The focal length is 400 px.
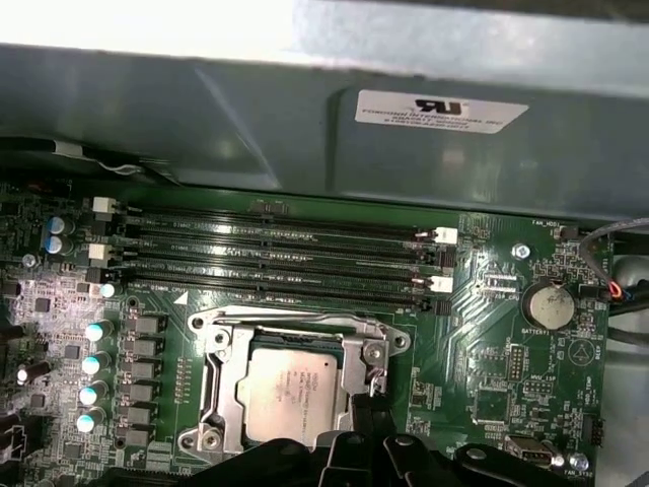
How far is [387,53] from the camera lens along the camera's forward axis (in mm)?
38

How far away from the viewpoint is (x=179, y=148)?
0.12m

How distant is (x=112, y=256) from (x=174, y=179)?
1.71 inches

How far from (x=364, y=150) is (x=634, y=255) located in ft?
0.59

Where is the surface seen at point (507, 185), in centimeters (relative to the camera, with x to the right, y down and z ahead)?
(5.9, -2.1, 12.8)

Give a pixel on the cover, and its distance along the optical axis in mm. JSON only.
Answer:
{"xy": [237, 350], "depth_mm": 180}

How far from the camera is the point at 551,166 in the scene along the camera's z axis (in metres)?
0.10

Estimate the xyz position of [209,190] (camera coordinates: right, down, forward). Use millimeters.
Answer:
(-52, -28, 185)

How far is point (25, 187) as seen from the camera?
0.19m

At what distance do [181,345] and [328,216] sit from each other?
0.09 meters

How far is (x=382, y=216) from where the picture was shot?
0.606ft

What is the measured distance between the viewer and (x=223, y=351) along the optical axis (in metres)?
0.18

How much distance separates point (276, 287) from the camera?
0.605ft

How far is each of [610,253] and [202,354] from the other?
0.643ft

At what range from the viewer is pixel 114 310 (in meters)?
0.19

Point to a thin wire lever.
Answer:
[378, 377]
